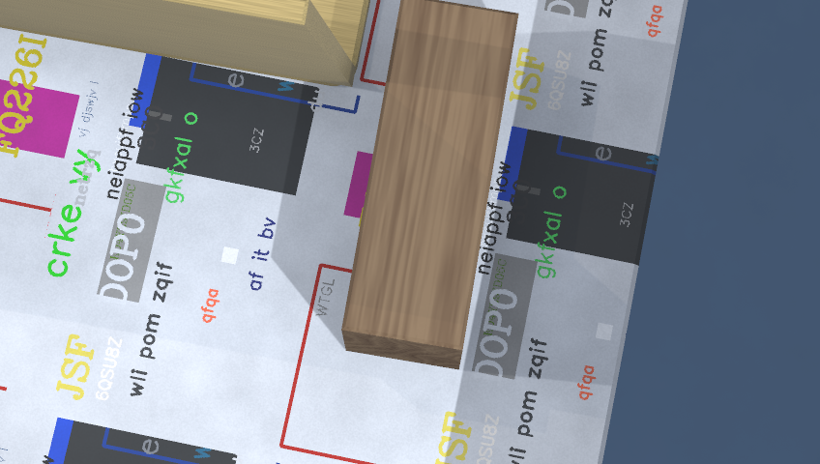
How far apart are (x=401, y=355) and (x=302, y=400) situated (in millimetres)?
46

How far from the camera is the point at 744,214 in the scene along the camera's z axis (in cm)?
151.0

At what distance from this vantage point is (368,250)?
733 mm

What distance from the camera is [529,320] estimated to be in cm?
78.6

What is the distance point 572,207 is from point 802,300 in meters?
0.741

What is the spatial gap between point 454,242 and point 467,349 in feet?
0.218

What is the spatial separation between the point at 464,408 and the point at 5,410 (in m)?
0.184

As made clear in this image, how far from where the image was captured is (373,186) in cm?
73.9

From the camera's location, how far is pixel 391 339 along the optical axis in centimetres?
73.2

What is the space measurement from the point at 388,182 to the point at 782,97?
2.789 ft

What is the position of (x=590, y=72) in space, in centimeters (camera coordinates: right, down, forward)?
(7.5, -6.7, 80.8)

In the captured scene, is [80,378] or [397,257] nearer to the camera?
[397,257]

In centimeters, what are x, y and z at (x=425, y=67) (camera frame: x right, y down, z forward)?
(0.6, -6.4, 74.8)

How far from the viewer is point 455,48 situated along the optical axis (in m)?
0.750

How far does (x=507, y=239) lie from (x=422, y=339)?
84mm

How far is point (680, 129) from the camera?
1.523 metres

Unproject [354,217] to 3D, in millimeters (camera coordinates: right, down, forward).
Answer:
(-23, -6, 795)

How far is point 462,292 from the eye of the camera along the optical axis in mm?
730

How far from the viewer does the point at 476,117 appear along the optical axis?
744 millimetres
